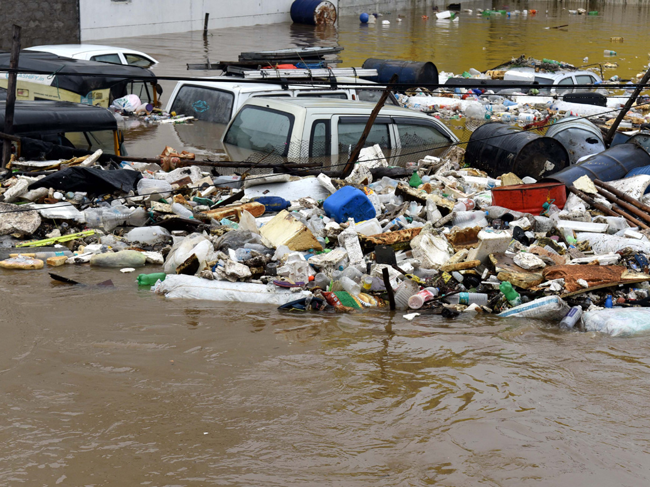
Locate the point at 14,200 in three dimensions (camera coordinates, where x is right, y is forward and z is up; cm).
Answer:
(-334, 812, 47)

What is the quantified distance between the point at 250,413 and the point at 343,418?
0.57m

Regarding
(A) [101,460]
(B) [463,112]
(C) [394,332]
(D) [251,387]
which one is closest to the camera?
(A) [101,460]

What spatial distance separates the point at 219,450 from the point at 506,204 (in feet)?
17.7

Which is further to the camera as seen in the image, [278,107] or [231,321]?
[278,107]

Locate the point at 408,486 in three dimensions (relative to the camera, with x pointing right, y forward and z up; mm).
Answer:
(437, 3971, -1277)

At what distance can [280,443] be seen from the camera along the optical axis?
14.2 ft

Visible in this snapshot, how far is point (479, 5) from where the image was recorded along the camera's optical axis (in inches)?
1838

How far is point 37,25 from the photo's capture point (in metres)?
22.1

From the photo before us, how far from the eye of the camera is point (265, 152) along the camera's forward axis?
9270mm

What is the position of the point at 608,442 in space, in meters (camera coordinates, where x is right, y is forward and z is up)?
(1.66, 4.41, -1.16)

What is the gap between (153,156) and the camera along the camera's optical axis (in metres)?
11.5

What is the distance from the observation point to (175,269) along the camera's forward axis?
22.6 ft

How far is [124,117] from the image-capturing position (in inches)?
546

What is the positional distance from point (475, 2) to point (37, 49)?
124 feet

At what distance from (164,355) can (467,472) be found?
2.31 meters

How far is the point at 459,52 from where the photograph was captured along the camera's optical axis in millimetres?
28369

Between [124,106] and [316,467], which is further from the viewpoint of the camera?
[124,106]

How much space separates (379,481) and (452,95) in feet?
47.7

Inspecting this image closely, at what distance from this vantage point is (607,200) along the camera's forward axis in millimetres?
9181

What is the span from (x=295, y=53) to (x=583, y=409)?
36.5 feet

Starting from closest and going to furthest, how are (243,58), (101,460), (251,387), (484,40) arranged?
(101,460), (251,387), (243,58), (484,40)
